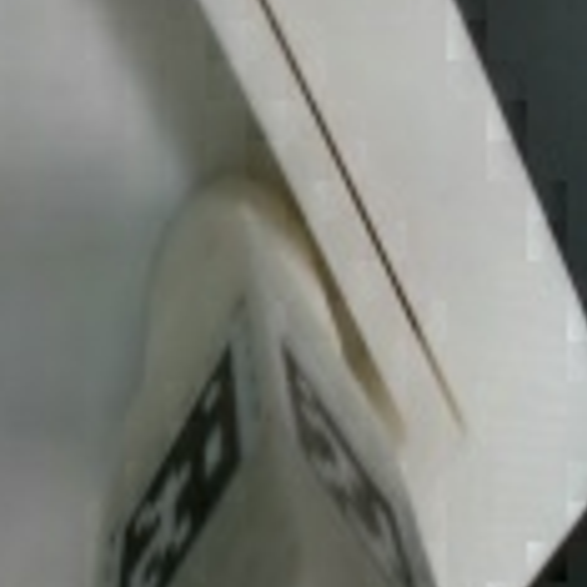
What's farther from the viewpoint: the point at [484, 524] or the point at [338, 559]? The point at [484, 524]
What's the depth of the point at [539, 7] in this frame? ~152 millimeters
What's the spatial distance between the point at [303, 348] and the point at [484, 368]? ~41 millimeters
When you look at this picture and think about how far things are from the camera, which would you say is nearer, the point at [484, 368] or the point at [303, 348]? The point at [303, 348]
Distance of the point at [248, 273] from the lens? ~104 millimeters
